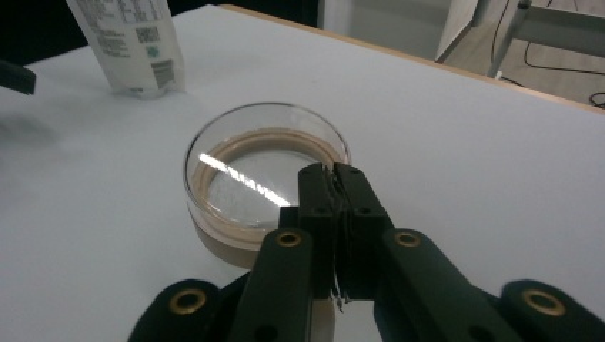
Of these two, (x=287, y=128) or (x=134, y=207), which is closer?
(x=287, y=128)

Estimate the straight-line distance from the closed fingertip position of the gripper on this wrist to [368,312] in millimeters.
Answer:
124

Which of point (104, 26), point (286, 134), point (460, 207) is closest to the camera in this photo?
point (286, 134)

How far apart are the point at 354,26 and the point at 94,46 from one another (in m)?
1.627

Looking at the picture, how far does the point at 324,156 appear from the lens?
0.540 ft

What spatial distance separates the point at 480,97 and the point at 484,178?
14.0 centimetres

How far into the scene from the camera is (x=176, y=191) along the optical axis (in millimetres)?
270

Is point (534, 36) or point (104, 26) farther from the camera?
point (534, 36)

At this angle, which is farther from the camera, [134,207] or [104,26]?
[104,26]

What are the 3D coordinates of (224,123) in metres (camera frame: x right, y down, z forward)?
(-0.041, -0.025, 0.167)

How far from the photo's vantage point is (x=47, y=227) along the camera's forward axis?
0.802 ft

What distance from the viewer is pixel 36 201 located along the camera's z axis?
26.3 centimetres

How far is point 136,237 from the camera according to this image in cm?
23.8

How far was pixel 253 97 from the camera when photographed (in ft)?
1.226

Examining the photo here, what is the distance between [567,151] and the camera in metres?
0.300

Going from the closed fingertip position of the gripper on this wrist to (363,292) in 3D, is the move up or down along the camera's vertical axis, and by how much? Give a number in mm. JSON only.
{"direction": "down", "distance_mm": 25}

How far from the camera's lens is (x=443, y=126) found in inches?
13.03

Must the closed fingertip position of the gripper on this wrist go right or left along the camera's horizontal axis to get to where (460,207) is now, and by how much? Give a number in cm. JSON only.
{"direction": "right", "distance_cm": 12.1}

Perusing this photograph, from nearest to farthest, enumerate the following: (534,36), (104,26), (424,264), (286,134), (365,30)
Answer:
1. (424,264)
2. (286,134)
3. (104,26)
4. (534,36)
5. (365,30)

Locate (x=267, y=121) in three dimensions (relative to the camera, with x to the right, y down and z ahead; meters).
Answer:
(-0.019, -0.027, 0.175)

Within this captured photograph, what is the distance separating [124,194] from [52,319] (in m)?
0.104

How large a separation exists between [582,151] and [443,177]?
15.0cm

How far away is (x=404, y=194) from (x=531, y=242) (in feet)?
0.318

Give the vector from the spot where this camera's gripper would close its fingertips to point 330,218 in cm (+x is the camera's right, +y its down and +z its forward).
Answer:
(-0.2, 0.6, -3.2)

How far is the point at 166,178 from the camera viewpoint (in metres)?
0.281

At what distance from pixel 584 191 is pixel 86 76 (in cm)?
57.1

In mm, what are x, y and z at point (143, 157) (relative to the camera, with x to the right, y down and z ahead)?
(-155, -13, 301)
